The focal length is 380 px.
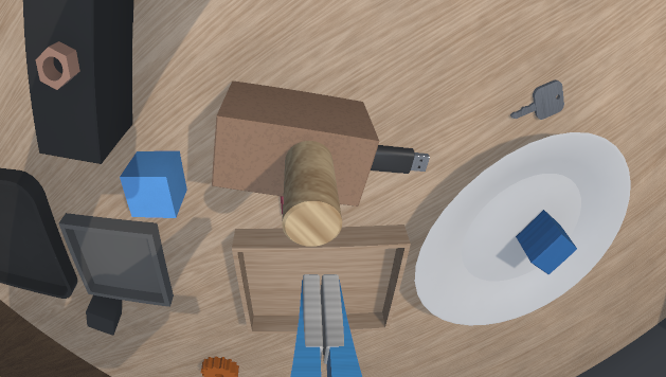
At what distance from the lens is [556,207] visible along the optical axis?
294 mm

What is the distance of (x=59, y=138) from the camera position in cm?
16.8

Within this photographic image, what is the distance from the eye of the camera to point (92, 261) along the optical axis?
0.29 metres

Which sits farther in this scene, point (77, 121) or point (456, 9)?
point (456, 9)

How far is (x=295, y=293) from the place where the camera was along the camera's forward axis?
326 millimetres

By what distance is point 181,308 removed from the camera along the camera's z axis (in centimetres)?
33.7

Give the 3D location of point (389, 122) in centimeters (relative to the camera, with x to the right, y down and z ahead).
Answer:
(3.6, -4.2, 24.0)

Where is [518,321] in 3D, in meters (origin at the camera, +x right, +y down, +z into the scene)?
(0.225, 0.160, 0.403)

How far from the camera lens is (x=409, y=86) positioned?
227mm

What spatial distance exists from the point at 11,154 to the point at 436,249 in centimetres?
35.0

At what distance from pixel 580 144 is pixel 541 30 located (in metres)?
0.09

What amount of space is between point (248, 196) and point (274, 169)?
8.1 cm

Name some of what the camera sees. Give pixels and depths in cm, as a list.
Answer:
- cylinder (310, 195): 14.6 cm
- box (282, 125): 17.8 cm
- block (155, 184): 21.5 cm
- plug (399, 160): 24.7 cm
- nut (51, 70): 14.3 cm
- tray (284, 273): 30.9 cm

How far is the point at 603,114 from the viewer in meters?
0.25

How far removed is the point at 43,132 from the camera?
0.542 feet

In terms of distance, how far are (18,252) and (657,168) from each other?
0.65 meters
